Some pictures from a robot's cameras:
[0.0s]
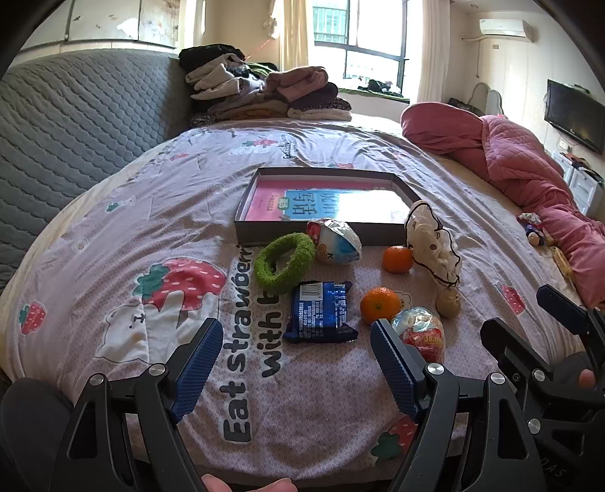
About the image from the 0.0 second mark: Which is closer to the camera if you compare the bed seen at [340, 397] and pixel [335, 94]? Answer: Pretty sure it's the bed seen at [340, 397].
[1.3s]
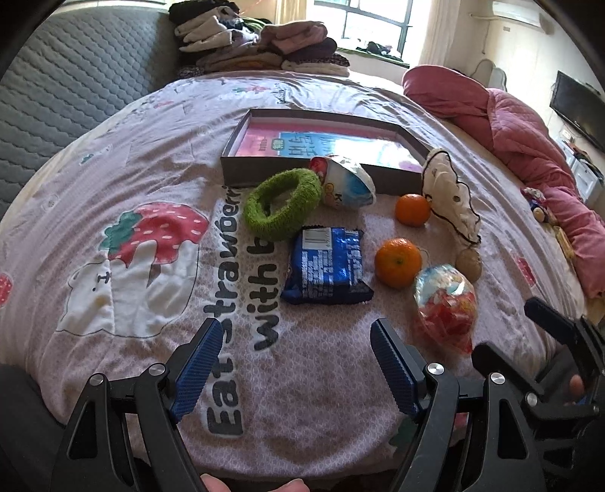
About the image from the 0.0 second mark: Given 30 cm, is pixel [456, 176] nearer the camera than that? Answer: No.
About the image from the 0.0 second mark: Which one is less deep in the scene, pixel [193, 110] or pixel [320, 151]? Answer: Closer: pixel [320, 151]
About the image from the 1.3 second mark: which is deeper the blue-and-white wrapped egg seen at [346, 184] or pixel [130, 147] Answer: Farther: pixel [130, 147]
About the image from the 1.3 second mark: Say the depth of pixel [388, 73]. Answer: It's about 206.7 cm away.
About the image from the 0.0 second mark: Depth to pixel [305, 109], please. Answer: Around 114.7 cm.
